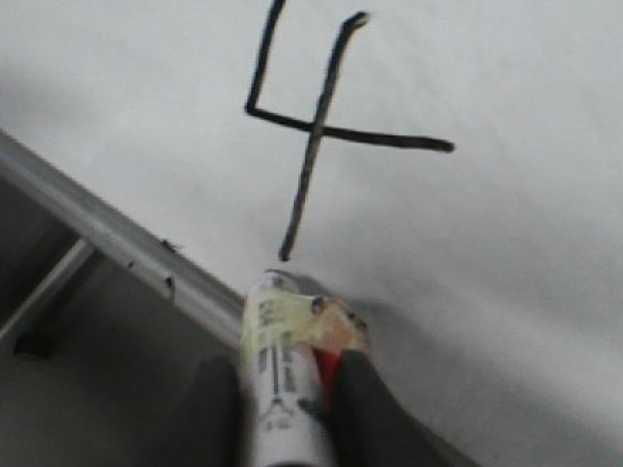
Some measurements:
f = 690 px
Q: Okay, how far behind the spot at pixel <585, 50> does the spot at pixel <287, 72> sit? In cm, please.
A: 4.6
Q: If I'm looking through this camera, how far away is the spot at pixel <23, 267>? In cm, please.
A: 121.0
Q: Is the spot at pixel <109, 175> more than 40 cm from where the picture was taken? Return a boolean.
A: false
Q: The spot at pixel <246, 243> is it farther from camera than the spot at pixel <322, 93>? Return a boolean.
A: true
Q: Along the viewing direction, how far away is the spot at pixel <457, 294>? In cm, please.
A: 18.2
